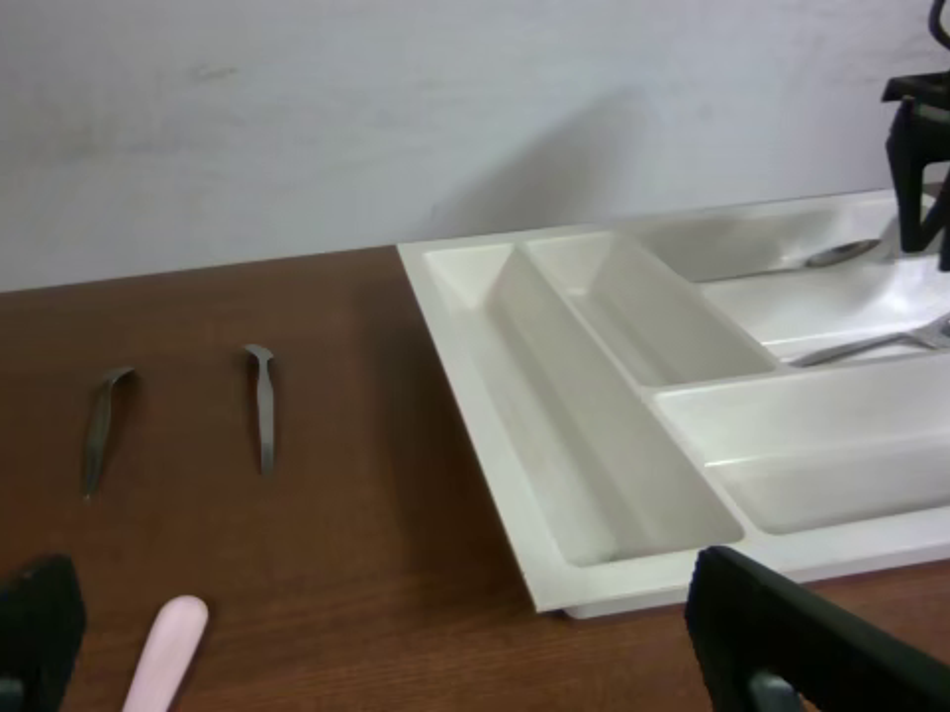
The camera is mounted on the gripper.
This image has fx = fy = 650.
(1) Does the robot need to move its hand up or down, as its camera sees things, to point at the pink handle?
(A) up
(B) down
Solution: B
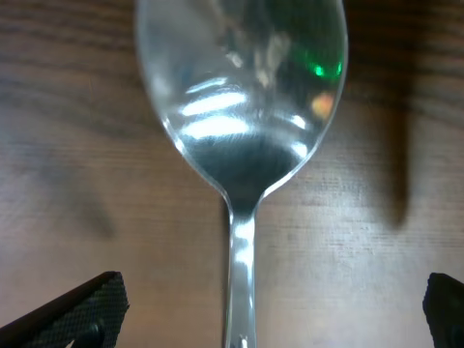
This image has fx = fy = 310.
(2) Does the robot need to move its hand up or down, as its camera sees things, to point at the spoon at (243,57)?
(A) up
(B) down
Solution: A
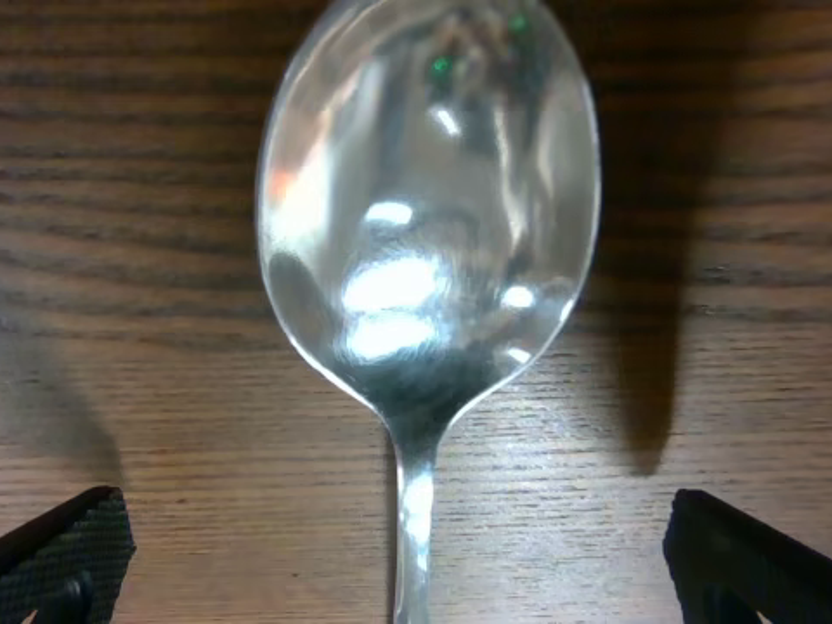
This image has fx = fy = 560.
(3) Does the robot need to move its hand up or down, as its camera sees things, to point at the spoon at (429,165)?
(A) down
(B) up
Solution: B
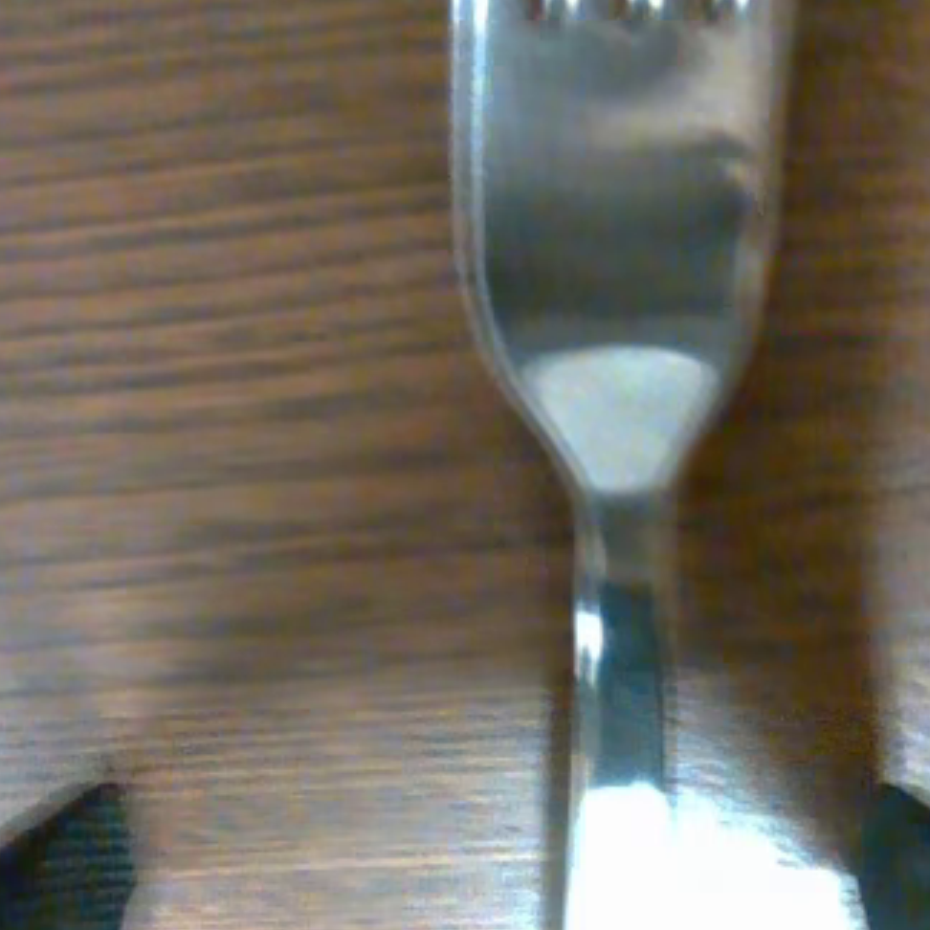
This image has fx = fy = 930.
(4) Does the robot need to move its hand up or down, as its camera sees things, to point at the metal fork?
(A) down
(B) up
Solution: B
